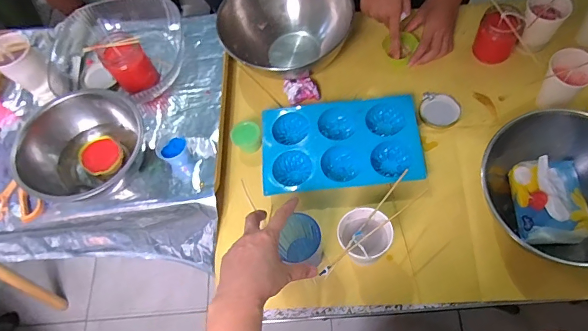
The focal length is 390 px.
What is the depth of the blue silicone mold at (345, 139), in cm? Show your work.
Opposite edges: (262, 154), (420, 137)
Physical size ~ 27.0 cm
Apparent size = sqrt((420 - 262)**2 + (154 - 137)**2) = 159 px
Distance = focal length * physical size / apparent size = 390 * 27.0 / 159 = 66.2 cm
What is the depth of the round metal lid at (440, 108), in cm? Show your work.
Opposite edges: (418, 110), (461, 110)
Physical size ~ 7.7 cm
Apparent size = 461 - 418 = 43 px
Distance = focal length * physical size / apparent size = 390 * 7.7 / 43 = 69.8 cm
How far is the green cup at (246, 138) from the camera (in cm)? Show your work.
Opposite edges: (247, 120), (246, 152)
Physical size ~ 5.6 cm
Apparent size = sqrt((247 - 246)**2 + (152 - 120)**2) = 32 px
Distance = focal length * physical size / apparent size = 390 * 5.6 / 32 = 68.2 cm
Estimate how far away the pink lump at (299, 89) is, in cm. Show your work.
Opposite edges: (284, 93), (318, 87)
Physical size ~ 6.3 cm
Apparent size = sqrt((318 - 284)**2 + (93 - 87)**2) = 35 px
Distance = focal length * physical size / apparent size = 390 * 6.3 / 35 = 70.2 cm
